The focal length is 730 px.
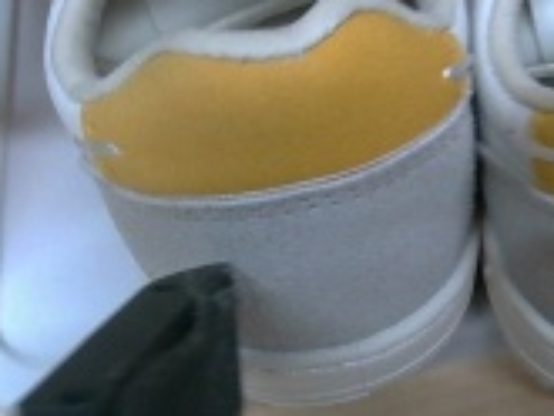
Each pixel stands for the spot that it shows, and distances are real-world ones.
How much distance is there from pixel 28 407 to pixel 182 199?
33mm

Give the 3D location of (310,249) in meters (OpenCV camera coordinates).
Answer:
(0.004, 0.005, 0.094)

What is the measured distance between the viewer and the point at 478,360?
144 mm

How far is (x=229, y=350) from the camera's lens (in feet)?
0.294

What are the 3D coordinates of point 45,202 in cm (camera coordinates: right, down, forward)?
(-4.9, -0.1, 17.1)

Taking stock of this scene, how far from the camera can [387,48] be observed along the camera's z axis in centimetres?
8.5

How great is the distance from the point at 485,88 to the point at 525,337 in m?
0.040

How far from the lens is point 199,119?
8.8cm

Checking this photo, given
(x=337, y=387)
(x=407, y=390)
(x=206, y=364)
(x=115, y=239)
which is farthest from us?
(x=115, y=239)

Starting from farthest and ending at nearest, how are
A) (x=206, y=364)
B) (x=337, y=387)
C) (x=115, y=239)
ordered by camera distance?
1. (x=115, y=239)
2. (x=337, y=387)
3. (x=206, y=364)

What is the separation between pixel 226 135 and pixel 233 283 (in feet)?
0.064

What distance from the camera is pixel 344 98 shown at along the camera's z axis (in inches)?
3.32

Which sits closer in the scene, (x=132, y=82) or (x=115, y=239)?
(x=132, y=82)

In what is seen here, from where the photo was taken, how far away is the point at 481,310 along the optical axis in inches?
5.56

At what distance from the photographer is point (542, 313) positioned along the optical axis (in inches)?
3.93

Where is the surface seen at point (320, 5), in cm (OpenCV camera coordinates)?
(0.5, -2.3, 8.5)

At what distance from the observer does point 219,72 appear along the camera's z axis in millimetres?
85

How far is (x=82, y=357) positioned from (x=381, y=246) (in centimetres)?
3.9

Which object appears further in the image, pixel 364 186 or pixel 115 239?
pixel 115 239

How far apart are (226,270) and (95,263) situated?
72mm

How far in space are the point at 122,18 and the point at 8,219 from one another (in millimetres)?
79

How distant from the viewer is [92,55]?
0.103 m

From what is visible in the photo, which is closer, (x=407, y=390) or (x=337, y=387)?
(x=337, y=387)
